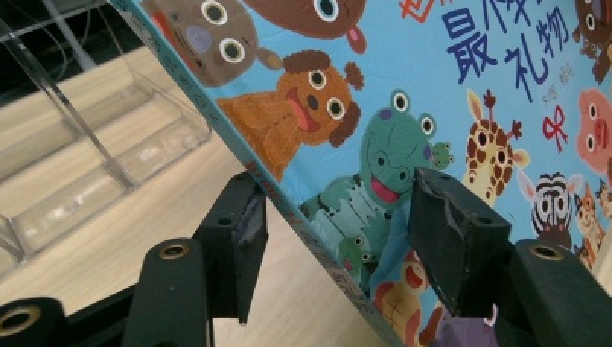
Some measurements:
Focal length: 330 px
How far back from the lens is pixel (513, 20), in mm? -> approximately 170mm
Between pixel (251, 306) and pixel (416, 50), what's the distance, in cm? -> approximately 15.9cm
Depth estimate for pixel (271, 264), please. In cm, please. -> approximately 20.8cm
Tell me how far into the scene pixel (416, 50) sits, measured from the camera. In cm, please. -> approximately 12.2cm
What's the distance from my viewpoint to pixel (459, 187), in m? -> approximately 0.087m
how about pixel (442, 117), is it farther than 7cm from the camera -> yes
